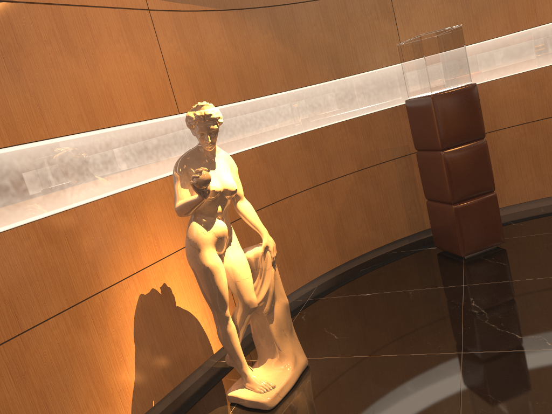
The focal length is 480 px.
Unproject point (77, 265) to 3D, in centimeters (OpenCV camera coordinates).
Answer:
(-113, 33, 271)

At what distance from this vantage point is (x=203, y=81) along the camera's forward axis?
3737 mm

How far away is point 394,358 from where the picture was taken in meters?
3.04

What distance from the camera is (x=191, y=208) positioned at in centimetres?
260

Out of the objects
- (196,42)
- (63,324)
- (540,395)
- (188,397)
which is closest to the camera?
(540,395)

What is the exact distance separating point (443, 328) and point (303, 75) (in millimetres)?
2530

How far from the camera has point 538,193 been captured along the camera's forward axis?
5106mm

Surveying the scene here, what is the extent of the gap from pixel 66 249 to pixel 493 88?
4351mm

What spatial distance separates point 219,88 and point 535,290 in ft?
9.26

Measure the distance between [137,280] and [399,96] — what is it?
10.6ft

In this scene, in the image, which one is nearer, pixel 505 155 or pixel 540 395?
pixel 540 395

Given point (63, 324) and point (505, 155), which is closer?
point (63, 324)

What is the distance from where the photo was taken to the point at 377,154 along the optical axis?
485cm

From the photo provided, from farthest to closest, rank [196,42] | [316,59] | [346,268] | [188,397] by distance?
1. [346,268]
2. [316,59]
3. [196,42]
4. [188,397]

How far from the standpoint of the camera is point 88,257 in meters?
2.77

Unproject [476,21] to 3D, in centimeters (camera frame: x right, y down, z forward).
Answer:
(202, -187, 482)

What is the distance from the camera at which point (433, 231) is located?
182 inches

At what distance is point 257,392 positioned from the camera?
2901 mm

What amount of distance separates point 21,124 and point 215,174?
3.47ft

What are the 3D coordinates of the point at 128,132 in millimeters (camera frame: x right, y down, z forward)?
(-960, -486, 3114)

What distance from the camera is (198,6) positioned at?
3.75 meters

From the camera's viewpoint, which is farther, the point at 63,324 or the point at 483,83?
the point at 483,83

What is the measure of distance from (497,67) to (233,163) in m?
3.41
